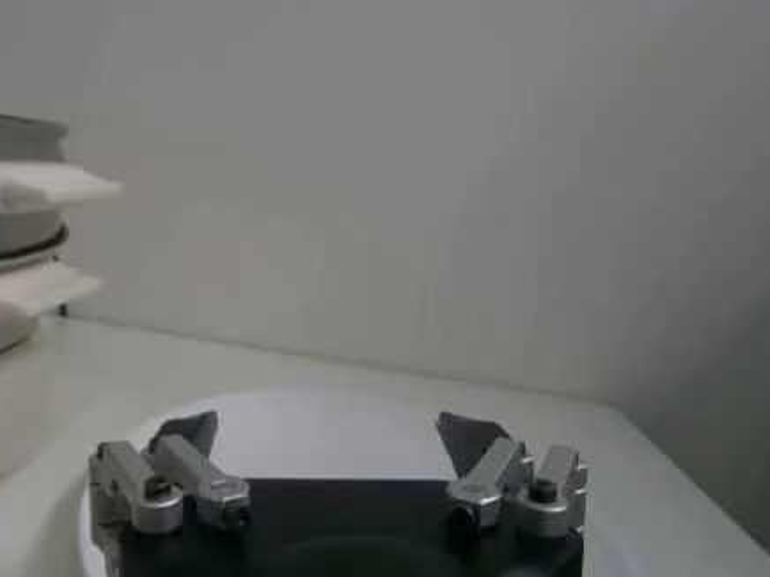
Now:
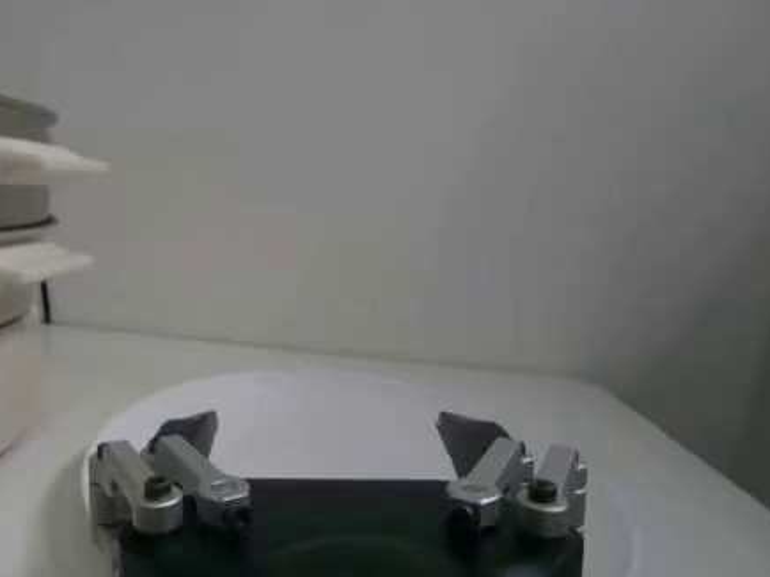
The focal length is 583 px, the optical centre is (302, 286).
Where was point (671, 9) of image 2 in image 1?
[725, 26]
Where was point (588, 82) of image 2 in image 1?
[628, 100]
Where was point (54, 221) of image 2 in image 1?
[65, 236]
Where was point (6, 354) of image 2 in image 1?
[12, 376]
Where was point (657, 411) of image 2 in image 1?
[675, 441]
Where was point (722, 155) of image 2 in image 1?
[767, 183]
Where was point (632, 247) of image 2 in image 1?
[662, 274]
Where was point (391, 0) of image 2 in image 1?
[425, 5]
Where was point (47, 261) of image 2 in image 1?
[52, 290]
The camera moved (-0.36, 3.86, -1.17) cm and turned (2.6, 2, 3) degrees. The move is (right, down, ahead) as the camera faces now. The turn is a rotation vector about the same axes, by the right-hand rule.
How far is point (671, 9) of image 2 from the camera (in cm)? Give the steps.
Same point in image 1: (725, 26)
Lens distortion: small
Corrected for the turn = (725, 26) rotated by (-2.6, -2, -3) degrees = (674, 43)
Parallax in y = 43 − 9 = 34 px
Pixels from centre = 43 − 286 = -243 px
Depth = (focal length × move down − pixels from centre × move ahead) ÷ parallax = (583 × 3.86 − (-243) × (-1.17)) ÷ 34 = (2250.38 − 284.31) ÷ 34 = 1966.07 ÷ 34 = 57.8 cm
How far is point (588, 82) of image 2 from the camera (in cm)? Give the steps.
Same point in image 1: (628, 100)
Lens distortion: small
Corrected for the turn = (628, 100) rotated by (-2.6, -2, -3) degrees = (588, 116)
Parallax in y = 116 − 82 = 34 px
Pixels from centre = 116 − 286 = -170 px
Depth = (focal length × move down − pixels from centre × move ahead) ÷ parallax = (583 × 3.86 − (-170) × (-1.17)) ÷ 34 = (2250.38 − 198.9) ÷ 34 = 2051.48 ÷ 34 = 60.3 cm
